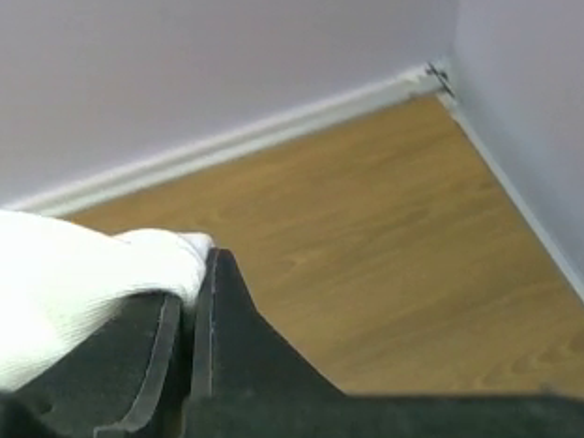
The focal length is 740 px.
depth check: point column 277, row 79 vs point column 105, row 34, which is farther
point column 277, row 79
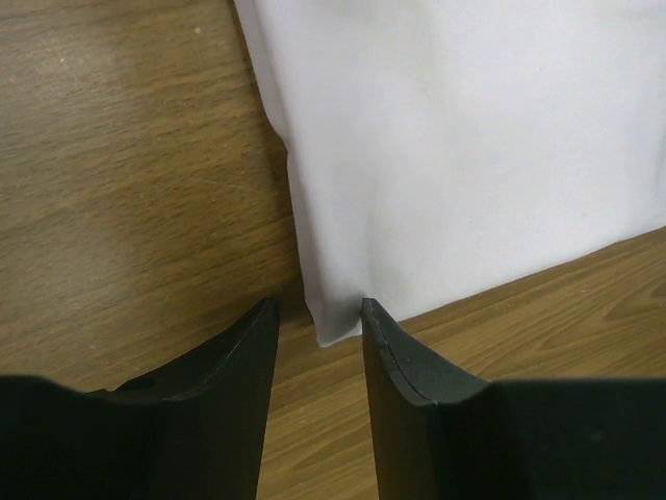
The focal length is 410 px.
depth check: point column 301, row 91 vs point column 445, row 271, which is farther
point column 445, row 271
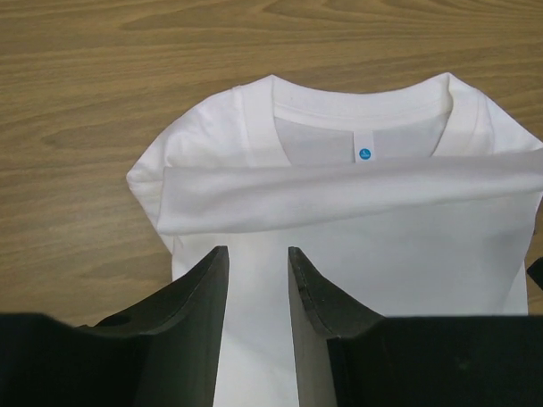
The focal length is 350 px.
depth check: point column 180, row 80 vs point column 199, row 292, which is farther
point column 180, row 80
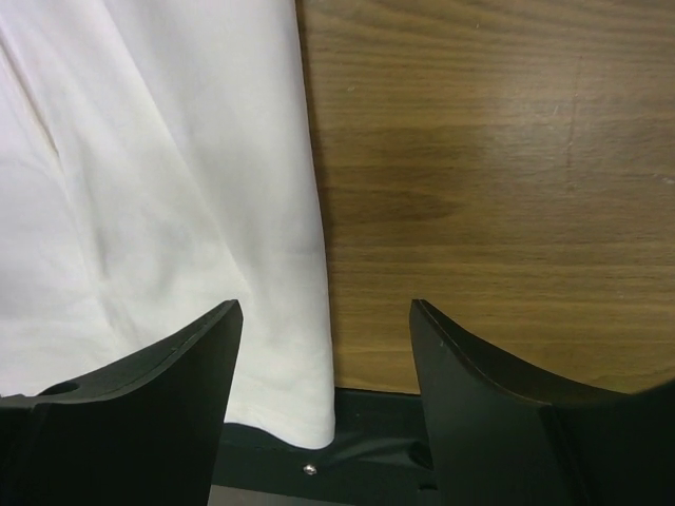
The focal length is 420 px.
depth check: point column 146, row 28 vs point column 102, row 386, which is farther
point column 146, row 28
